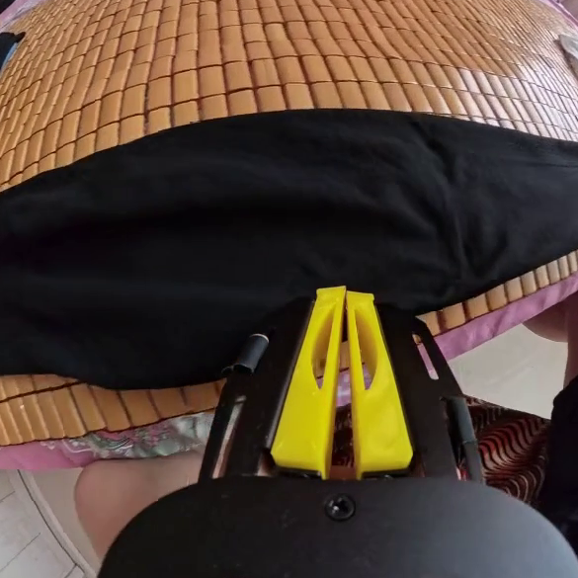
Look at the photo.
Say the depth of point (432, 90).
The depth is 234 mm.
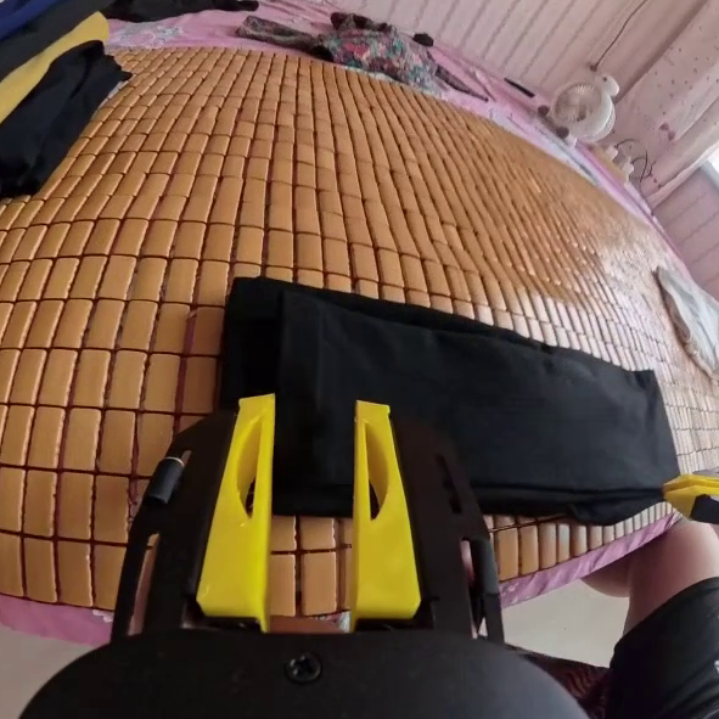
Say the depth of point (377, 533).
The depth is 72 mm.
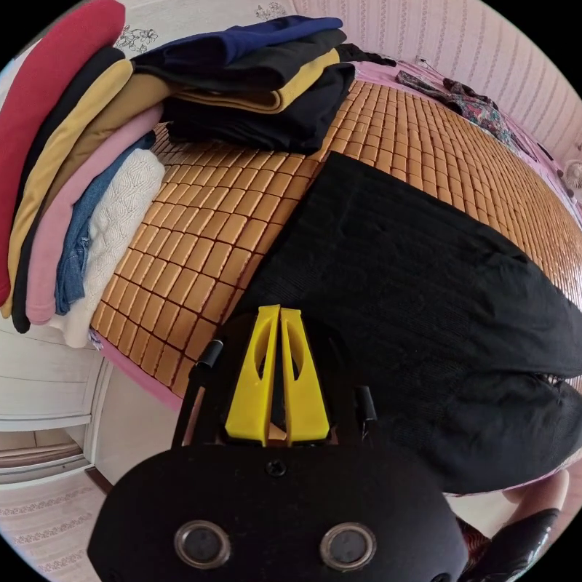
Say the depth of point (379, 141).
The depth is 283 mm.
